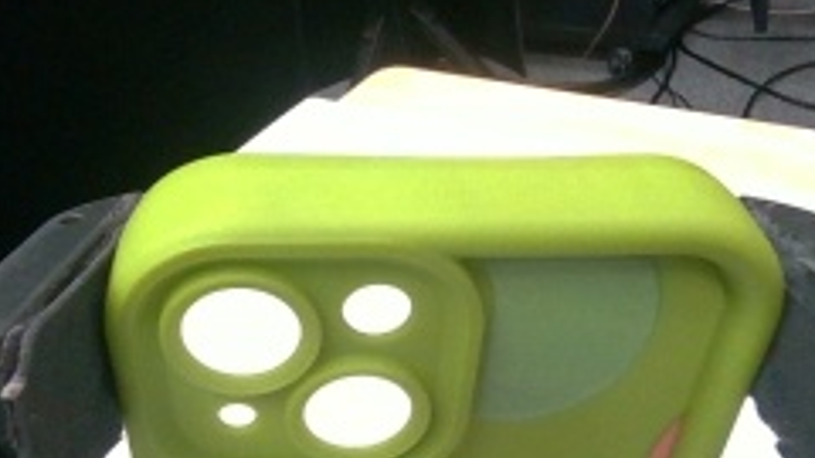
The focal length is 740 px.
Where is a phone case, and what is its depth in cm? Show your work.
Pixel: (436, 344)
Opposite edges: (120, 381), (748, 381)
Apparent span = 748 - 120 = 628 px
Actual span ~ 7.0 cm
Depth = focal length * actual span / apparent span = 740 * 7.0 / 628 = 8.2 cm
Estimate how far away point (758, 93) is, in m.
1.555
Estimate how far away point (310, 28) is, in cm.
154.7
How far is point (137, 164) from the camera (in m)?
1.242
